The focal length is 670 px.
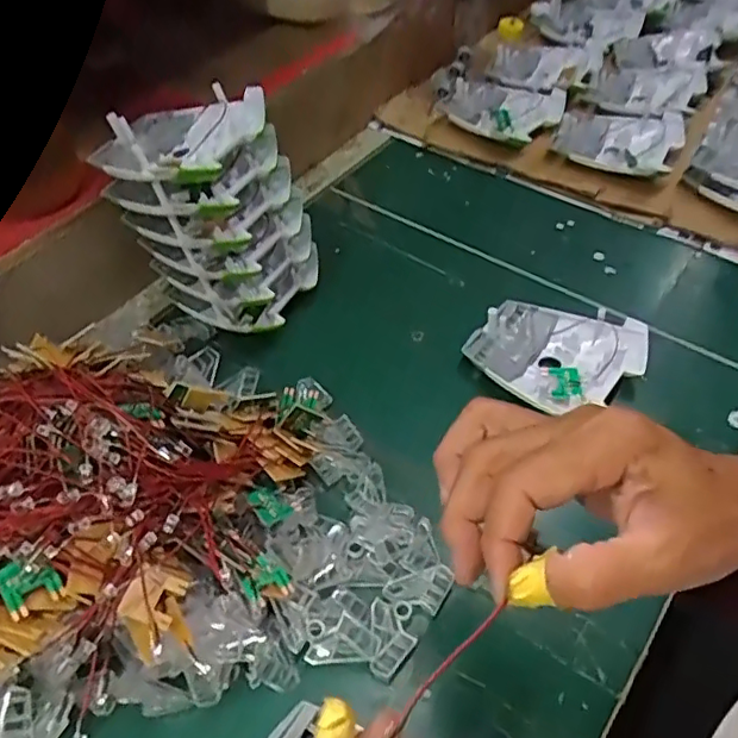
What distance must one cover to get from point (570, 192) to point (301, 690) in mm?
482

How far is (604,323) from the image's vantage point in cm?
47.1

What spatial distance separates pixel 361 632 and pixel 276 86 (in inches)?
18.52

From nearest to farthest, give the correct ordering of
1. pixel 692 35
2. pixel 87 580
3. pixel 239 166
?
pixel 87 580, pixel 239 166, pixel 692 35

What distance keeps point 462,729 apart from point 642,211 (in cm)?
45.7

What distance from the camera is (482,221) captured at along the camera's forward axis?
59.3 cm

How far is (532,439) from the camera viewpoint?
256 millimetres

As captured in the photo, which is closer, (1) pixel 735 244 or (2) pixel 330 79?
(1) pixel 735 244

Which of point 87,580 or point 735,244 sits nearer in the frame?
point 87,580

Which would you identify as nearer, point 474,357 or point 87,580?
point 87,580

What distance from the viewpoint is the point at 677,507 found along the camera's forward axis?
0.772ft

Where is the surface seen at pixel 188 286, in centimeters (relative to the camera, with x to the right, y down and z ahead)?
(-13.1, -6.0, 48.6)

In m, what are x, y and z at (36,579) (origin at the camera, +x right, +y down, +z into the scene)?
(-0.158, 0.100, 0.316)

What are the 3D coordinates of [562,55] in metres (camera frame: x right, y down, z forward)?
(0.228, -0.370, 0.792)

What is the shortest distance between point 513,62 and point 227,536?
0.663 m

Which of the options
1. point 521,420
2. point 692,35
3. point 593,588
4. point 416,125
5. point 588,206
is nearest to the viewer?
point 593,588

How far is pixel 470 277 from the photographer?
1.796 feet

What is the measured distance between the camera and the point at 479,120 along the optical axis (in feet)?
2.154

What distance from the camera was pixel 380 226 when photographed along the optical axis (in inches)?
23.38

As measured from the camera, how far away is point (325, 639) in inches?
13.65

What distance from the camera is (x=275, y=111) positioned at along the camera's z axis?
0.609m

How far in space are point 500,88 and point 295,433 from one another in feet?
1.616

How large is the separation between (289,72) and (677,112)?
0.382m
